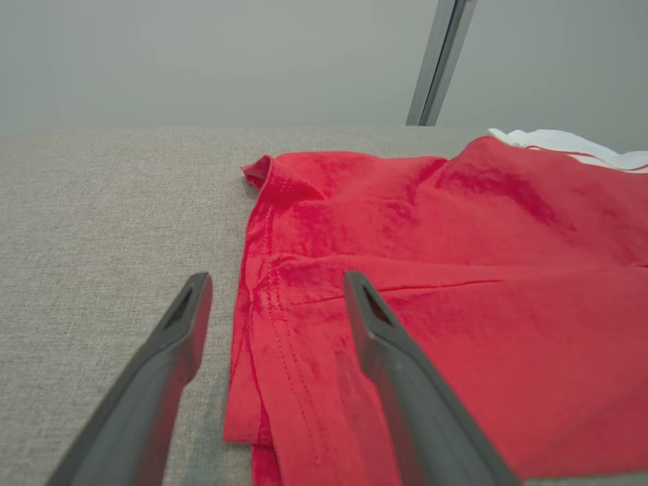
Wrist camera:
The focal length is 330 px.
The garment at pixel (462, 269) has a depth from the camera of 174 mm.
From where the picture was taken, pixel (324, 149) is about 297 mm away.
The camera's distance to pixel (469, 275) comes out to 169 mm.
A straight line from the garment at pixel (462, 269) to pixel (353, 21) would be 503 mm long.
Taking pixel (221, 386) as the reference, pixel (427, 306) is farther away by 21 mm.
Of pixel (375, 272) and pixel (353, 21), the camera is farther from pixel (353, 21).
The 3D distance between pixel (196, 231) and pixel (324, 149) comes to 148 mm.
